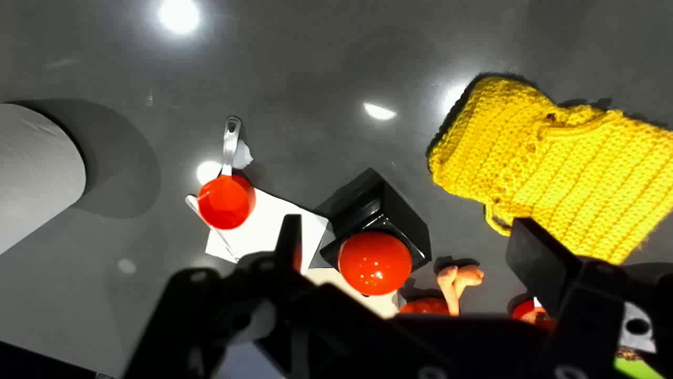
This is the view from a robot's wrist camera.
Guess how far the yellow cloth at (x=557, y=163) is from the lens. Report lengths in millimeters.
421mm

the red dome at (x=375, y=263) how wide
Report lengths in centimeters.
8.7cm

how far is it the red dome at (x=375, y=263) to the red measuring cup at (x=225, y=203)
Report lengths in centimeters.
22.4cm

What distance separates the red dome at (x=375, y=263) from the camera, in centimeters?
43.1cm

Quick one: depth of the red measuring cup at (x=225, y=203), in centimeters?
52.4cm

